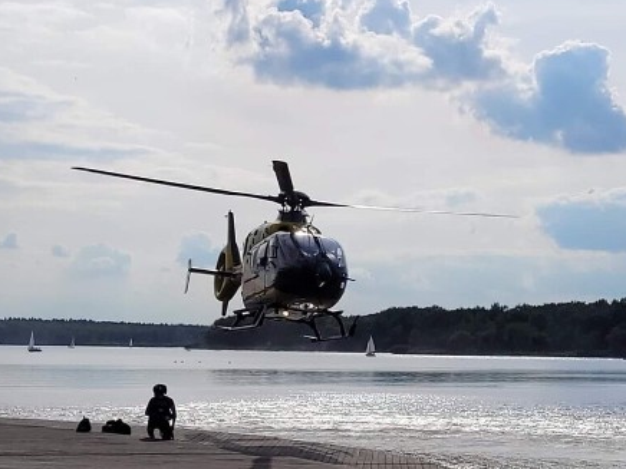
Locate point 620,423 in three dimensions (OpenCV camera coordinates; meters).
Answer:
(14.89, 9.16, 63.42)

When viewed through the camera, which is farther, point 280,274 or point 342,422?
point 342,422

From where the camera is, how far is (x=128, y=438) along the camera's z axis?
99.0 ft

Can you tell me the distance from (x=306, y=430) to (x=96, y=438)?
80.1 feet

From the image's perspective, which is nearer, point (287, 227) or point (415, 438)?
point (287, 227)

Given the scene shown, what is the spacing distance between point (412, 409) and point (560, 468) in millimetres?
42151

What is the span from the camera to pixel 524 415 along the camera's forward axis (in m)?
71.4

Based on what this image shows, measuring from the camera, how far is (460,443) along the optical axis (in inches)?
1847

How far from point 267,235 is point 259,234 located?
115 centimetres

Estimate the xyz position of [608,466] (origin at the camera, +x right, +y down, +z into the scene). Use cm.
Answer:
(839, 661, 3728)

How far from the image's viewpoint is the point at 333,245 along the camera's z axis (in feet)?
130

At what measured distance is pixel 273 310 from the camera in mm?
41008

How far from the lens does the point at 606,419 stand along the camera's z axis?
67532 millimetres

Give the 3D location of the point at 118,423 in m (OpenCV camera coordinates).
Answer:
(-4.77, 4.66, 32.71)

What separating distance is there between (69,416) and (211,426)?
11403 mm

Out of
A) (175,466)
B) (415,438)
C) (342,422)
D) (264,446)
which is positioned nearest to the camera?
(175,466)

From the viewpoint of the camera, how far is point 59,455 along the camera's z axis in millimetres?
24588

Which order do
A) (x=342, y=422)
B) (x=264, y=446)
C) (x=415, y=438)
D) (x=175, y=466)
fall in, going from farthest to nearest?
(x=342, y=422), (x=415, y=438), (x=264, y=446), (x=175, y=466)

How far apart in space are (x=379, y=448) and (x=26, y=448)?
18.7 m

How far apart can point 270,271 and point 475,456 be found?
333 inches

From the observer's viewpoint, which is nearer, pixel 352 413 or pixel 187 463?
pixel 187 463

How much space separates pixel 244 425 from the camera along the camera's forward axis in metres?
57.3

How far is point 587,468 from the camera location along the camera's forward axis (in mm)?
36565
